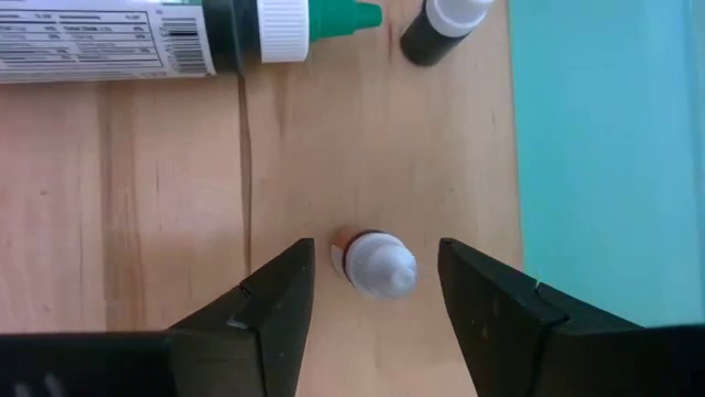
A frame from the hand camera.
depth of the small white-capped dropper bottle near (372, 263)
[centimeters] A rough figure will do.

10 centimeters

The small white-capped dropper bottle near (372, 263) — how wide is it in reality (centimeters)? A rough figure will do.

2 centimeters

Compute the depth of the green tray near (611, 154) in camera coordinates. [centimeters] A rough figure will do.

16 centimeters

